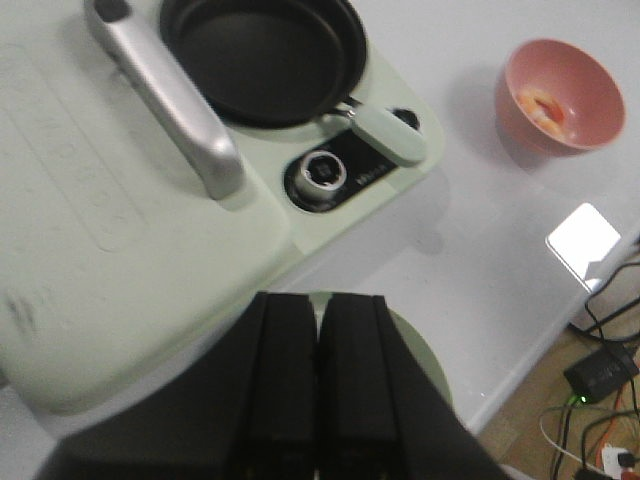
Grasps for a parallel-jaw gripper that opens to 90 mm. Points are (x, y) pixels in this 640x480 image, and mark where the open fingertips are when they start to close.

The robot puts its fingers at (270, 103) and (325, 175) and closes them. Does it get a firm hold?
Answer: No

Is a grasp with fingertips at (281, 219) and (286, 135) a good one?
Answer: No

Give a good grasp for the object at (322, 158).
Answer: [[282, 163], [350, 199]]

